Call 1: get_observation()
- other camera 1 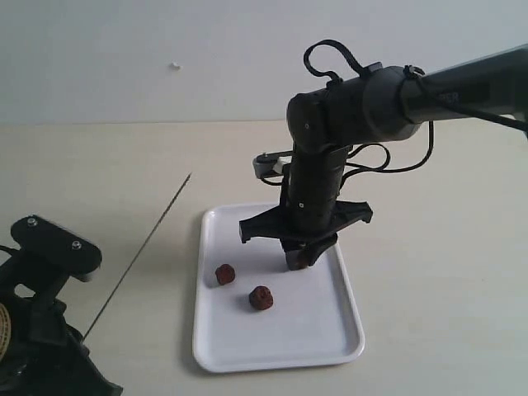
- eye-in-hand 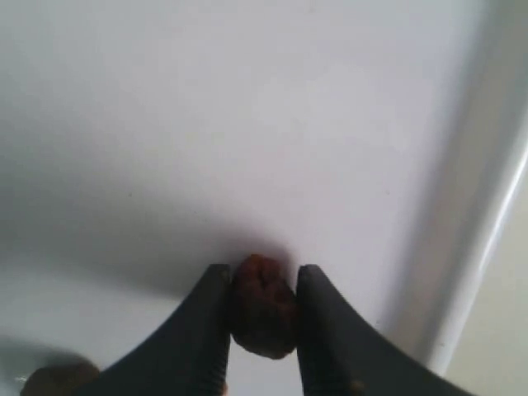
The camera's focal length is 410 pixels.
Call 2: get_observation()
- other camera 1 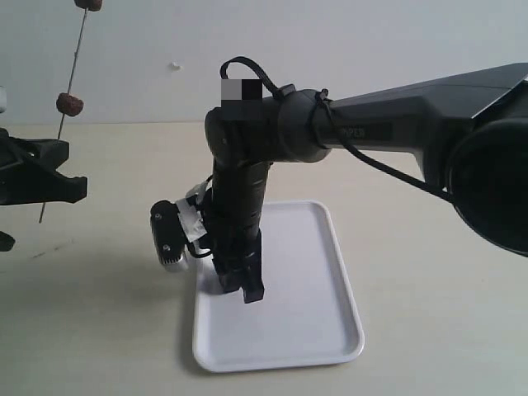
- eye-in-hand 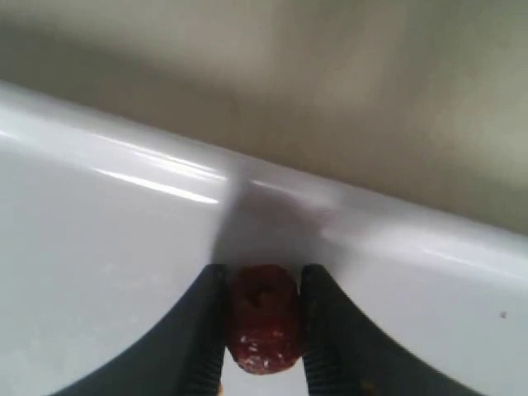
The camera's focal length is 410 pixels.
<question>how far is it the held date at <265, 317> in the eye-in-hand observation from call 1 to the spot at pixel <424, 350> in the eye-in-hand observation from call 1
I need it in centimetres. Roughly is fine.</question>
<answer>6 centimeters</answer>
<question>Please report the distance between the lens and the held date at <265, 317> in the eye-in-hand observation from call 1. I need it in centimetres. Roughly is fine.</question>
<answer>10 centimeters</answer>
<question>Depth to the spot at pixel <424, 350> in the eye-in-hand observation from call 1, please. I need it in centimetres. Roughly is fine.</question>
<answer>13 centimeters</answer>
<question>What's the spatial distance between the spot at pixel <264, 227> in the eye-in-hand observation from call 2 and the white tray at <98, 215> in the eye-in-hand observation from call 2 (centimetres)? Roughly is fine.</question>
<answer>5 centimeters</answer>
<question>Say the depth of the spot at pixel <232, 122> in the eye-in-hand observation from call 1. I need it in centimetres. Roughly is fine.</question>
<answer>12 centimeters</answer>
